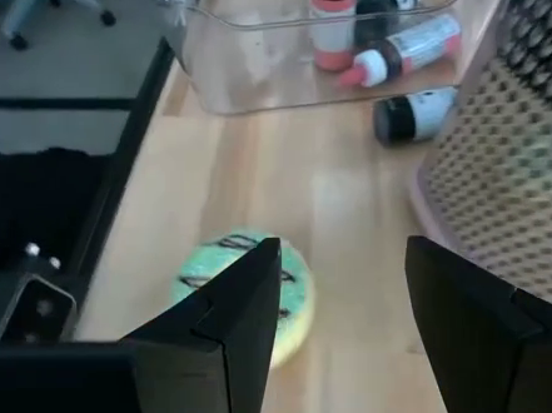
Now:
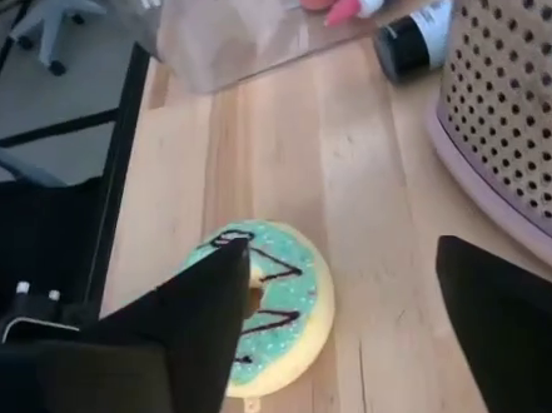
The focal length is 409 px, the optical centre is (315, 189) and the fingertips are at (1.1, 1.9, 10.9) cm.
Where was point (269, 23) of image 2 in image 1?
[286, 70]
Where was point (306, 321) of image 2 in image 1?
[293, 319]
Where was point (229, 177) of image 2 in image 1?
[231, 189]
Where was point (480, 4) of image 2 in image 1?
[472, 111]
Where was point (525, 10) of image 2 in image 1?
[502, 124]
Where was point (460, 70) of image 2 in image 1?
[447, 150]
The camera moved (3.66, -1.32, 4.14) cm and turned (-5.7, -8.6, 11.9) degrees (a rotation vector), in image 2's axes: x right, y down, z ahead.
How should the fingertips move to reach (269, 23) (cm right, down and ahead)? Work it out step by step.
Same point in image 1: (286, 70)
Lens distortion: small
With the camera's turn undone = (286, 70) rotated by (5.7, 8.6, -11.9) degrees = (318, 28)
Disparity in x = 318 - 269 = 49 px
Pixels from centre = 318 - 315 = 3 px
Depth = (focal length · move right - pixels from centre · move ahead) / disparity = (409 · 3.66 - 3 · 4.14) / 49 = (1496.94 - 12.42) / 49 = 1484.52 / 49 = 30.3 cm
Right of the camera ≈ -3.4 cm
Down from the camera ≈ -12.5 cm
From the fingertips = (right, down, depth) - fingertips = (-3.4, -12.5, 30.3) - (1.1, 1.9, 10.9) = (-4.5, -14.4, 19.4) cm
Would the fingertips close on that exact spot? no
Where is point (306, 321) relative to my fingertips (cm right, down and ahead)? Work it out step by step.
Same point in image 1: (293, 319)
Lens distortion: small
With the camera's turn undone = (293, 319) rotated by (5.7, 8.6, -11.9) degrees = (377, 272)
Disparity in x = 377 - 306 = 71 px
Pixels from centre = 377 - 315 = 62 px
Depth = (focal length · move right - pixels from centre · move ahead) / disparity = (409 · 3.66 - 62 · 4.14) / 71 = (1496.94 - 256.68) / 71 = 1240.26 / 71 = 17.5 cm
Right of the camera = (x - centre x) · depth / focal length = (306 - 315) · 17.5 / 409 = -0.4 cm
Down from the camera = (y - centre y) · depth / focal length = (321 - 189) · 17.5 / 409 = 5.6 cm
From the fingertips = (right, down, depth) - fingertips = (-0.4, 5.6, 17.5) - (1.1, 1.9, 10.9) = (-1.5, 3.7, 6.6) cm
Would the fingertips close on that exact spot? no
